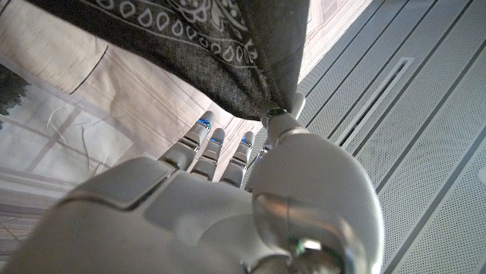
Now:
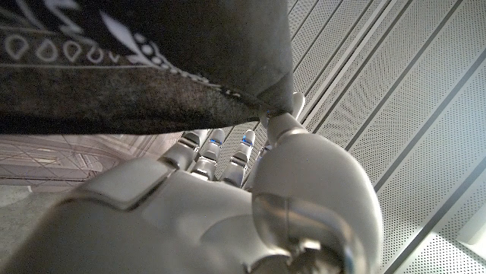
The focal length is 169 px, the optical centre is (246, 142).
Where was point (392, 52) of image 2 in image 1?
[389, 137]
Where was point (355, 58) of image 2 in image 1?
[355, 137]
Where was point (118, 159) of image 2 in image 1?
hidden
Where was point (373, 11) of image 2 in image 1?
[368, 99]
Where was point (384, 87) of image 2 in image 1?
[385, 168]
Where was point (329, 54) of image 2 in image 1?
[331, 129]
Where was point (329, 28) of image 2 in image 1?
[330, 106]
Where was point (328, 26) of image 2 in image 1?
[329, 104]
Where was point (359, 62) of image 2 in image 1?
[359, 140]
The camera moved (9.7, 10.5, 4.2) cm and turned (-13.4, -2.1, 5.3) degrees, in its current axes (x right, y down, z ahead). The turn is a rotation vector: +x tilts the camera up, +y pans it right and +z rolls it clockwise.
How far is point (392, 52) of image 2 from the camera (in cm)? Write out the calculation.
Match in image 1: (389, 137)
Lens distortion: small, but non-square pixels can throw off triangulation
Depth: about 91.7 cm
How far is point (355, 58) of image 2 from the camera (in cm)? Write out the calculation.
Match in image 1: (355, 137)
Lens distortion: small, but non-square pixels can throw off triangulation
Depth: about 102.0 cm
